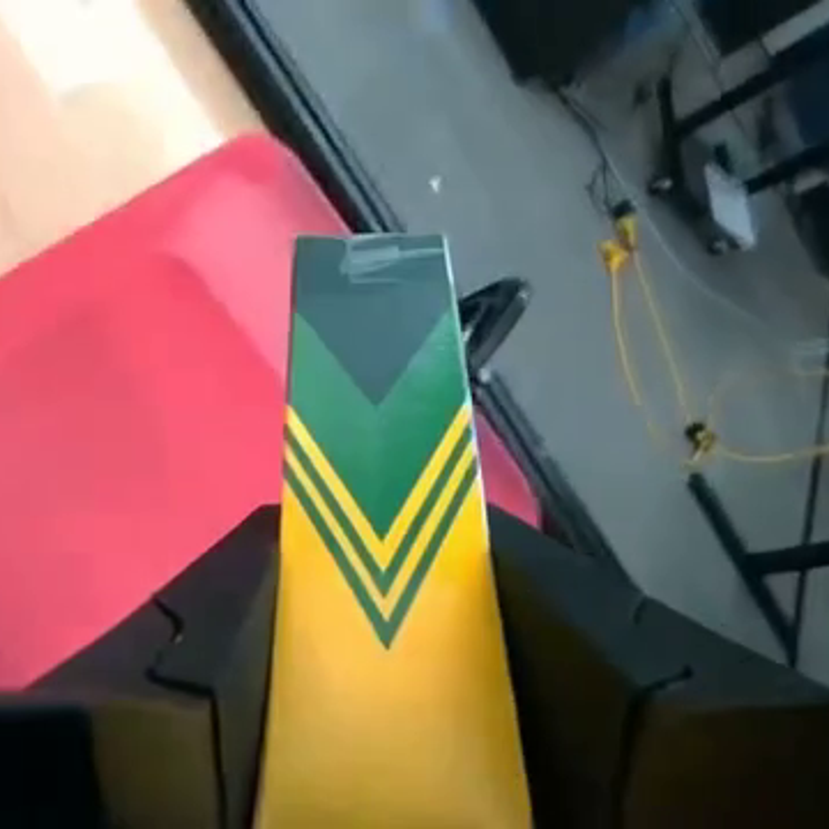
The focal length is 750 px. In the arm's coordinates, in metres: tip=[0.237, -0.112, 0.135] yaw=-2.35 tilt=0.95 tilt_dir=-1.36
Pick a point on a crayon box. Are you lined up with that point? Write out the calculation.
Crayon box: at (383, 530)
Spot straight below the gripper: (34, 628)
Error right in the image: about -0.013 m (measured in the arm's xy plane; from this camera angle, the point appears right of the landing spot)
Error up in the image: about -0.003 m
Image right, in the arm's axes = (cos(yaw), sin(yaw)) = (cos(-2.35), sin(-2.35)) = (-0.703, -0.711)
Image up, in the arm's axes = (-sin(yaw), cos(yaw)) = (0.711, -0.703)
Move = error right * image right + error up * image up = -0.013 * (-0.703, -0.711) + (-0.003) * (0.711, -0.703) = (0.007, 0.011) m
New position = tip + move = (0.237, -0.112) + (0.007, 0.011) = (0.244, -0.101) m
Length of the move = sqrt(0.007^2 + 0.011^2) = 0.013 m
Lined up (within 0.02 m)? 0.013 < 0.02, so yes
